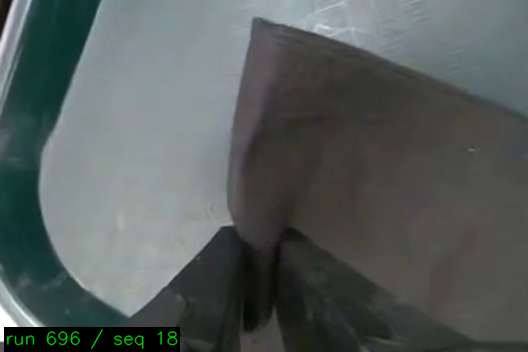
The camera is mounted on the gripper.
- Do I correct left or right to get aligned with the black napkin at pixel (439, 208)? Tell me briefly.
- I'd say right.
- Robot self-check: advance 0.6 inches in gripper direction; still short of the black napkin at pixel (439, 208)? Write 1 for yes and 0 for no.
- 1
